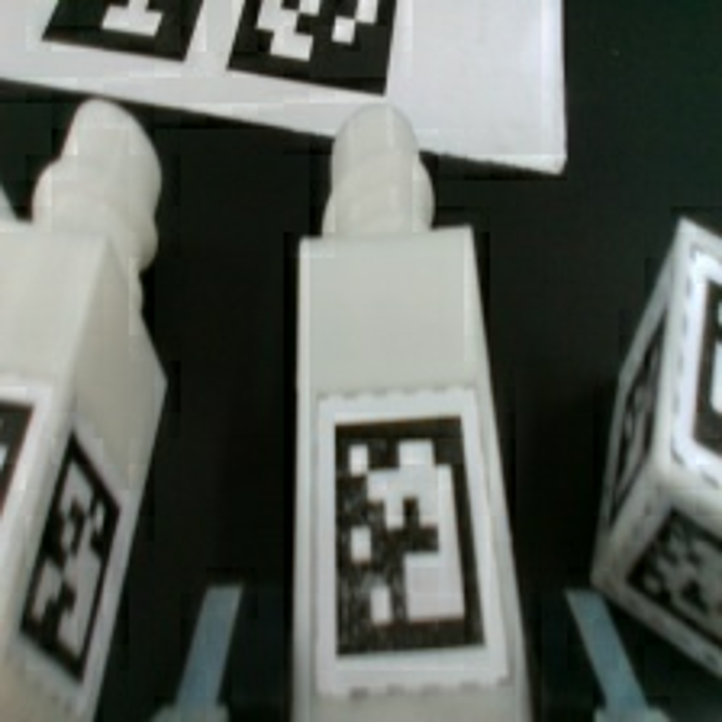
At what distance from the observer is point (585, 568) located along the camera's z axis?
0.103m

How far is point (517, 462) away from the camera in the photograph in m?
0.111

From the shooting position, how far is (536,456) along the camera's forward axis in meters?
0.111

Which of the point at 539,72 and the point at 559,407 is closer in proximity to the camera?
the point at 559,407

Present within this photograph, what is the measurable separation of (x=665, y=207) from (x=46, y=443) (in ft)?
0.464

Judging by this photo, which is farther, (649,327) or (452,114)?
(452,114)

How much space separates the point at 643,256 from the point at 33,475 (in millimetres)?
132

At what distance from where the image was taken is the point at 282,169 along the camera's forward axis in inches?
5.55

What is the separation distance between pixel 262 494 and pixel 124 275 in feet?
0.122

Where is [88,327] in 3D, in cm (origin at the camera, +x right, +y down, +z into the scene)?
(-4.8, -0.3, 8.9)

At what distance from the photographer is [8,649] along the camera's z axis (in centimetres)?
7.3

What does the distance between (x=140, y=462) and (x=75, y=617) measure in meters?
0.022

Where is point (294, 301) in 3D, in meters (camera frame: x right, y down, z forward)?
(-0.018, -0.008, 0.127)

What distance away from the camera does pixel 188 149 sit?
5.68 inches

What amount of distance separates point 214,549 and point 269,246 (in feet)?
0.154

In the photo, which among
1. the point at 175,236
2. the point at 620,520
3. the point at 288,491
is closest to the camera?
the point at 620,520

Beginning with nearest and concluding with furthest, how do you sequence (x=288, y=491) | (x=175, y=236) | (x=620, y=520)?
1. (x=620, y=520)
2. (x=288, y=491)
3. (x=175, y=236)

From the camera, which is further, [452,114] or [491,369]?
[452,114]

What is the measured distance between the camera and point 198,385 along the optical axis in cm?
11.9

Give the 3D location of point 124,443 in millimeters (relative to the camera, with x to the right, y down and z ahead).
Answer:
(-48, 10, 101)

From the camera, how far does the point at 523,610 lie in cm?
10.0

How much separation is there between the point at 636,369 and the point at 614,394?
1.5 cm

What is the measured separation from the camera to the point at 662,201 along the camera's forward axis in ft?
0.437
